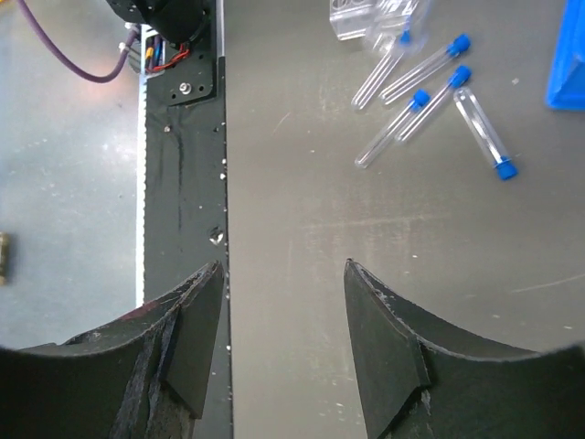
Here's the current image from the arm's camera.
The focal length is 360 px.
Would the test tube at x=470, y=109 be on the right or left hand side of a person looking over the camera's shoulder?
right
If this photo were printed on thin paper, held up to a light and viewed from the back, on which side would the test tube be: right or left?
left
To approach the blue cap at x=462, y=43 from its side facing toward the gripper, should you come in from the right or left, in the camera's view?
left
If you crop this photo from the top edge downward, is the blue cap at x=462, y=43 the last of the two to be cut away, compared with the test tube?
no
